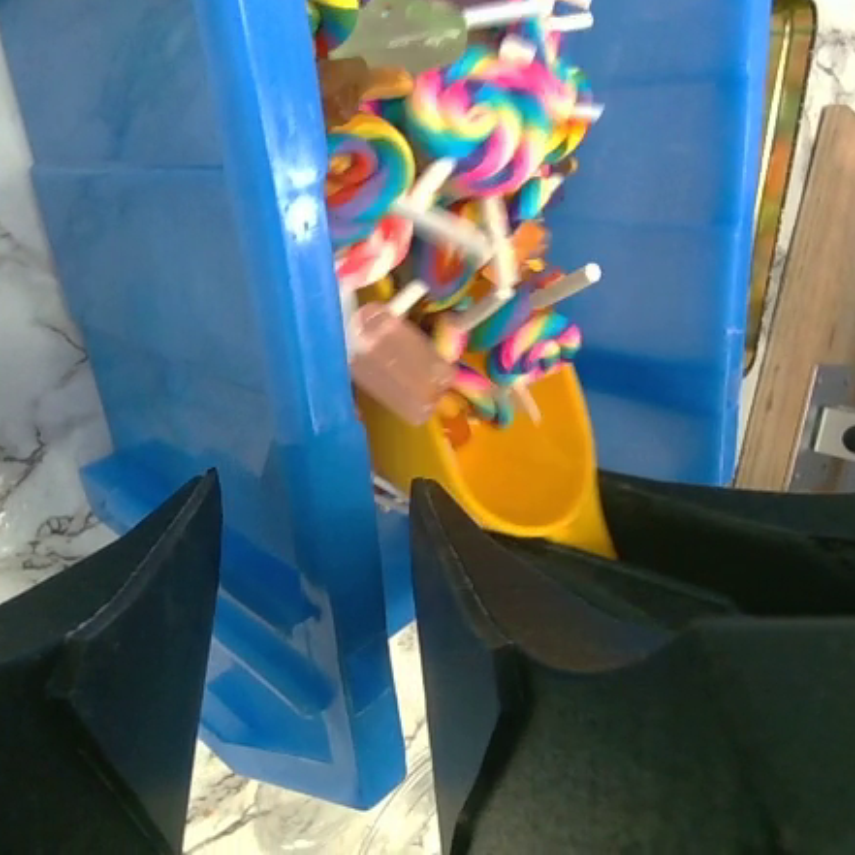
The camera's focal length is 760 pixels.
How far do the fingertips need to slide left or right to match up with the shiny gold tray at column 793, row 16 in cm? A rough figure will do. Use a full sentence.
With respect to the gripper tips, the lateral displacement of the shiny gold tray at column 793, row 16 is 21 cm right.

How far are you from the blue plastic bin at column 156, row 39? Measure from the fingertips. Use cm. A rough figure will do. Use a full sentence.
From the fingertips, the distance to the blue plastic bin at column 156, row 39 comes to 8 cm.

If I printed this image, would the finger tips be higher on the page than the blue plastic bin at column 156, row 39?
No.

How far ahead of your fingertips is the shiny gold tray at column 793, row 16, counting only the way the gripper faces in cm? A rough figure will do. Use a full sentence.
The approach depth from the fingertips to the shiny gold tray at column 793, row 16 is about 26 cm.

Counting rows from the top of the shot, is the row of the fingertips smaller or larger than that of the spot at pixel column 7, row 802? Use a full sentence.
The row number is smaller for the fingertips.

